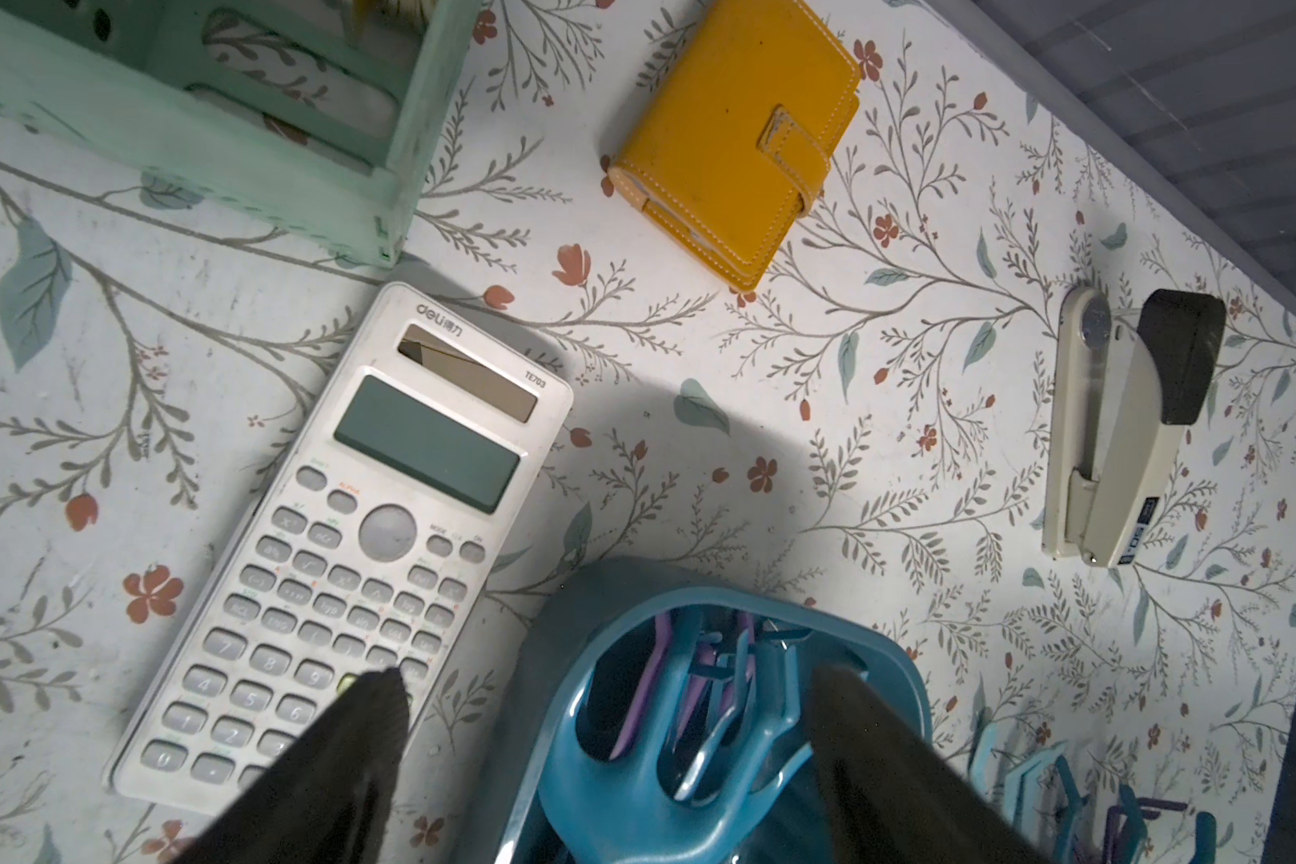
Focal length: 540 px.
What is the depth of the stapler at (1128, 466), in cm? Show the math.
Real size ≈ 13.4 cm
Endpoints: (1119, 564), (1144, 304)
Size in pixels = √((1144 - 1119)² + (564 - 304)²) = 261 px
Depth = focal length × real size / size in pixels = 540 × 13.4 / 261 = 27.7 cm
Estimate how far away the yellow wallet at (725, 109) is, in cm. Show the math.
Real size ≈ 7.6 cm
Endpoints: (669, 74), (826, 174)
Size in pixels = √((826 - 669)² + (174 - 74)²) = 186 px
Depth = focal length × real size / size in pixels = 540 × 7.6 / 186 = 22.1 cm
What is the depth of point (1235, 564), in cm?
40.7
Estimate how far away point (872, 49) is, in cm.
25.9
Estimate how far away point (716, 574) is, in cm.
24.5
